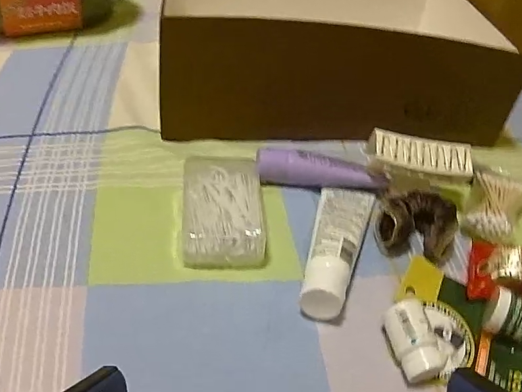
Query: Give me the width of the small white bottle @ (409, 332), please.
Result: Looks like 0.027 meters.
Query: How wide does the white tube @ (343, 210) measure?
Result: Maybe 0.032 meters.
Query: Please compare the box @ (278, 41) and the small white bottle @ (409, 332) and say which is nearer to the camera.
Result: The nearer one is the small white bottle.
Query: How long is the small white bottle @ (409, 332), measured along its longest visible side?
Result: It's about 0.052 meters long.
